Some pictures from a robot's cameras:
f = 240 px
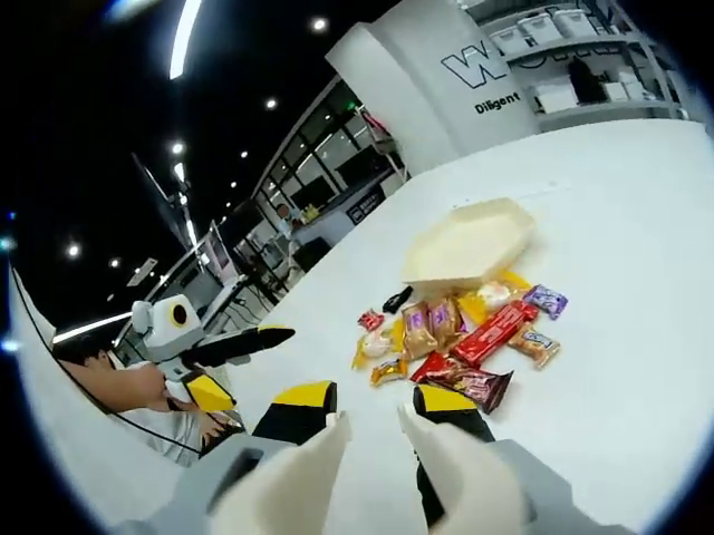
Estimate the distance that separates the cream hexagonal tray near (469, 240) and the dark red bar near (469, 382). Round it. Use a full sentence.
The cream hexagonal tray near (469, 240) and the dark red bar near (469, 382) sit about 24 centimeters from each other.
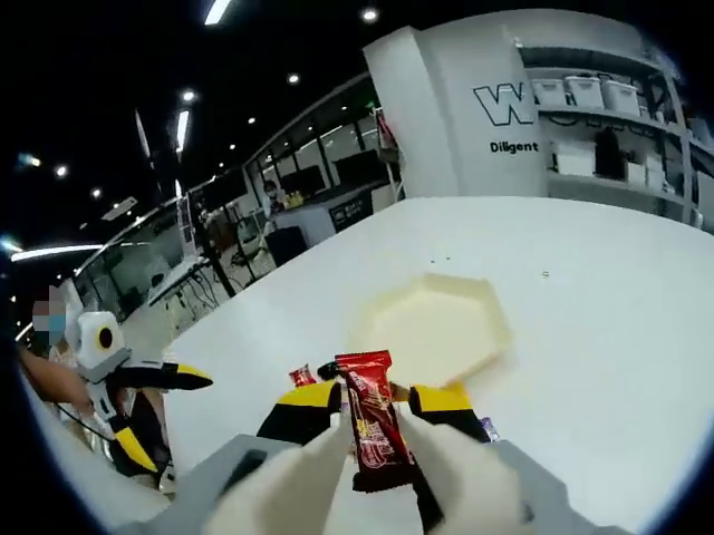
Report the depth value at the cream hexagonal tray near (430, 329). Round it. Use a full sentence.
Measured from the camera, the cream hexagonal tray near (430, 329) is 31 centimeters away.
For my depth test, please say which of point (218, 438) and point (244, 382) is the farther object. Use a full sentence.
In this photo, of point (218, 438) and point (244, 382), the more distant one is point (244, 382).
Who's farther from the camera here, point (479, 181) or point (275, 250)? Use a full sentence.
Between point (479, 181) and point (275, 250), the one lying at greater depth is point (275, 250).
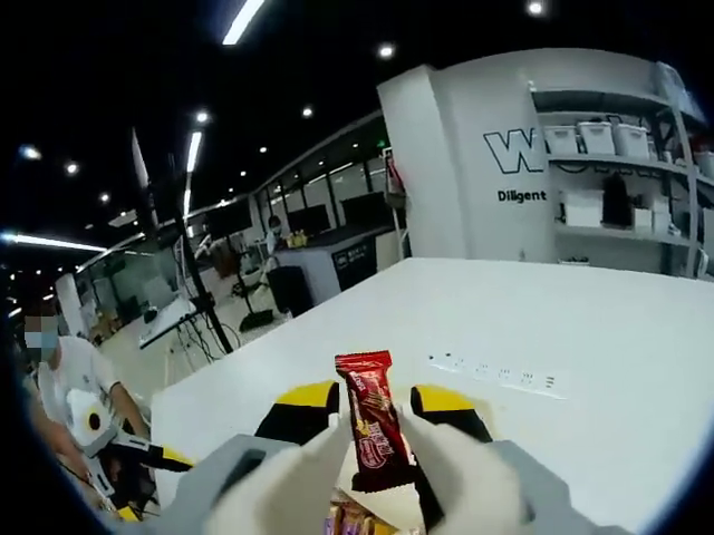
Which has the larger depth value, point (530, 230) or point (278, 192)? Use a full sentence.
Out of point (530, 230) and point (278, 192), the one further from the camera is point (278, 192).
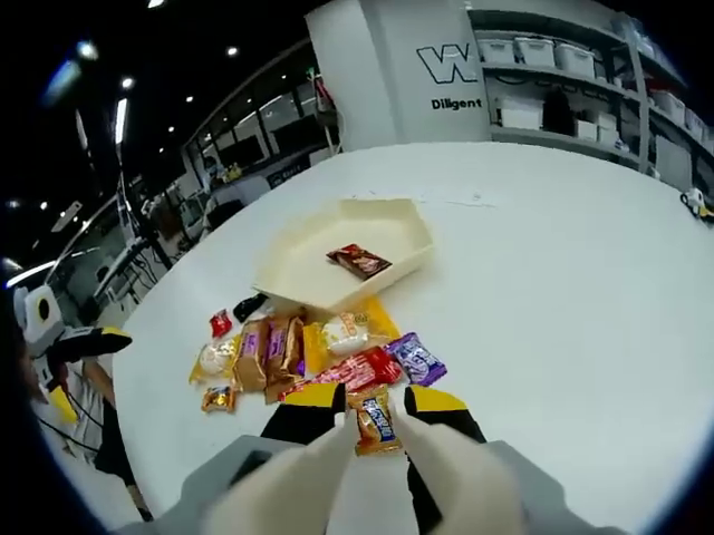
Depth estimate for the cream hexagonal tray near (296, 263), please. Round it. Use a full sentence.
The range from the camera to the cream hexagonal tray near (296, 263) is 30 centimeters.
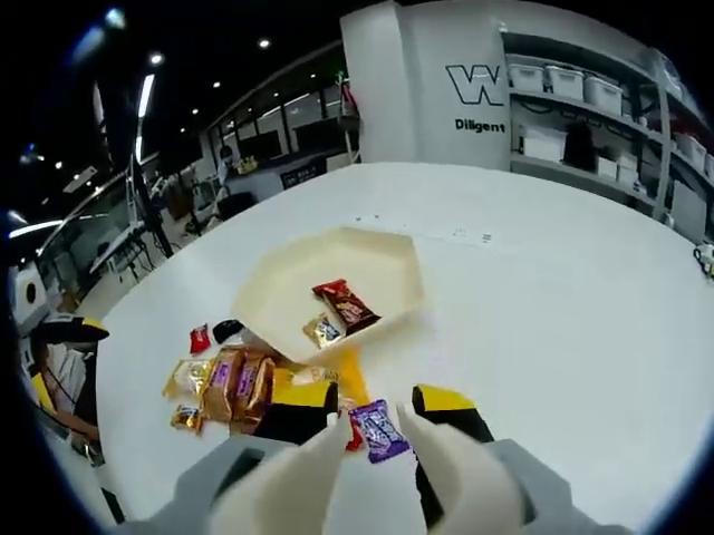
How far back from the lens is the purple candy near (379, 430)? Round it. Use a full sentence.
Seen from the camera, the purple candy near (379, 430) lies at a depth of 13 centimeters.
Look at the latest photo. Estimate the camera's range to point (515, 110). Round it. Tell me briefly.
The camera is separated from point (515, 110) by 149 centimeters.
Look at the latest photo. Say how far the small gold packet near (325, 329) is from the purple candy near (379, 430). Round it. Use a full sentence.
Going straight from the small gold packet near (325, 329) to the purple candy near (379, 430) covers 11 centimeters.
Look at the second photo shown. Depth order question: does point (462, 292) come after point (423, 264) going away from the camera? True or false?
False.
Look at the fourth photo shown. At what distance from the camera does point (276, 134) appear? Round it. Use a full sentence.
From where the picture was taken, point (276, 134) is about 299 centimeters away.
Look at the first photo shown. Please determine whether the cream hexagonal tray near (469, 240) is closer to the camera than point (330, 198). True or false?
True.
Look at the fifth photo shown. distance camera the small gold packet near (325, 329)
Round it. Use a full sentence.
The small gold packet near (325, 329) sits 21 centimeters from the camera.
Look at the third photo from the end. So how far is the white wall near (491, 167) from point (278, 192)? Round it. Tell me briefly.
Straight-line distance, the white wall near (491, 167) to point (278, 192): 472 centimeters.
